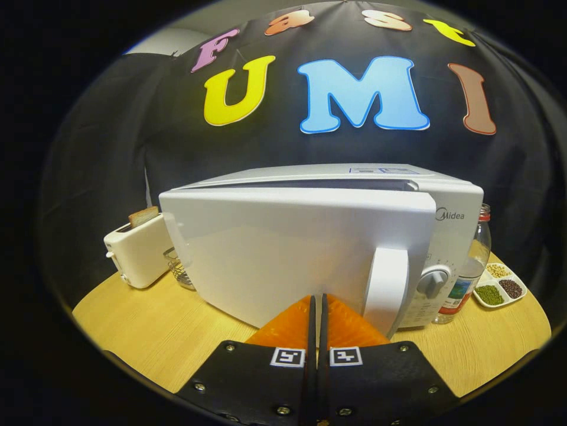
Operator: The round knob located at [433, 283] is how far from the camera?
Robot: 5in
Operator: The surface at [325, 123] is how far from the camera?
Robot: 18in
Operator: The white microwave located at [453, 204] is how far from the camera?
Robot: 4in
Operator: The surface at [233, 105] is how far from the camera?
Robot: 22in
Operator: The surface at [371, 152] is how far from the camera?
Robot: 17in
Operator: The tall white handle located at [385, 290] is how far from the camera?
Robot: 3in
